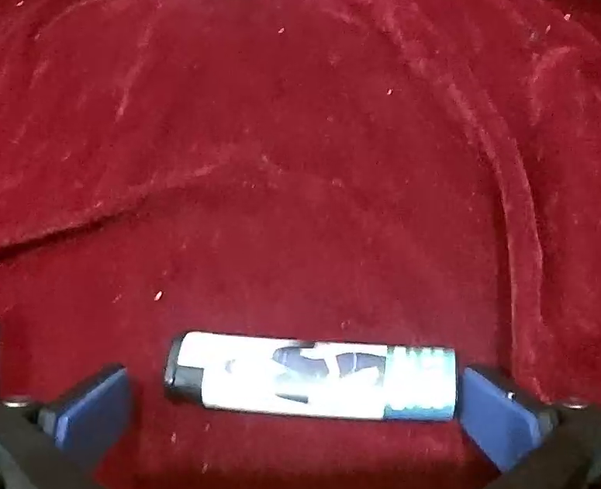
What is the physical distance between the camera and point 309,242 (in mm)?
178

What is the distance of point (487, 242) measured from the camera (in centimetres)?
16.9

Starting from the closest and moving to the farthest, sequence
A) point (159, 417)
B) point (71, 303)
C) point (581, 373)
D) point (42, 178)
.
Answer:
point (581, 373) → point (159, 417) → point (71, 303) → point (42, 178)

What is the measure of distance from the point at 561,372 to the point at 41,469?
0.119 m

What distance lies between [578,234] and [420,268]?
49 mm

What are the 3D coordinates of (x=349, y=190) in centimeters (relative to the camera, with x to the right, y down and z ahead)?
(1.6, -1.7, 18.6)

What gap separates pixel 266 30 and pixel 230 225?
0.100m

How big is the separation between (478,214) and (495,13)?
0.098 meters

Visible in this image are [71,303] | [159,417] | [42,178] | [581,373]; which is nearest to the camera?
[581,373]

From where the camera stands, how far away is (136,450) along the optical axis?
0.485ft

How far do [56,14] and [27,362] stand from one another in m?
0.190

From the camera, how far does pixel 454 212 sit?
0.176m

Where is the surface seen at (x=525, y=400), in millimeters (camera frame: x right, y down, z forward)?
(43, 30, 102)

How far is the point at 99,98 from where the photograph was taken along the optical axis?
223mm

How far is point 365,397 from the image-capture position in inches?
5.56

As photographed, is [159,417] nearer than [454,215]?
Yes

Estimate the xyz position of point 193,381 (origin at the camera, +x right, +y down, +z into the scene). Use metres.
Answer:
(-0.028, 0.036, 0.147)

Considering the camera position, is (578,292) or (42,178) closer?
(578,292)

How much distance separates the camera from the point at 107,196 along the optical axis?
194 mm

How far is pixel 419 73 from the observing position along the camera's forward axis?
0.208 meters

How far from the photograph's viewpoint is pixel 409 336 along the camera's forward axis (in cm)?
15.8

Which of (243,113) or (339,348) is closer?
(339,348)
